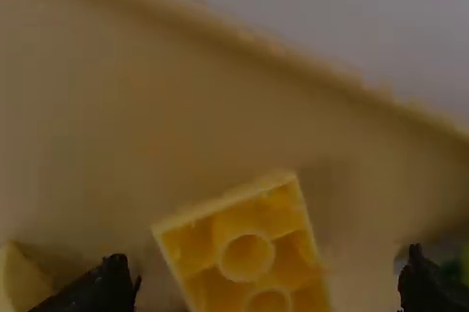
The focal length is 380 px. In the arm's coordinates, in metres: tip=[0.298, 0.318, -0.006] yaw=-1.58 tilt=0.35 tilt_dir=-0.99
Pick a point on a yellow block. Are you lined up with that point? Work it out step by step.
Yellow block: pixel (245, 256)
Going straight down, the gripper lands at: (264, 276)
Error right in the picture ~ -0.005 m
Error up in the picture ~ 0.007 m
Picture right, in the arm's axes = (cos(yaw), sin(yaw)) = (cos(-1.58), sin(-1.58)) = (-0.009, -1.000)
Picture up, in the arm's axes = (-sin(yaw), cos(yaw)) = (1.000, -0.009)
Move = error right * picture right + error up * picture up = -0.005 * (-0.009, -1.000) + 0.007 * (1.000, -0.009) = (0.007, 0.005) m
New position = tip + move = (0.298, 0.318) + (0.007, 0.005) = (0.305, 0.323) m
Distance to move = sqrt(0.007**2 + 0.005**2) = 0.009 m
Lined up (within 0.02 m)? 0.009 < 0.02, so yes
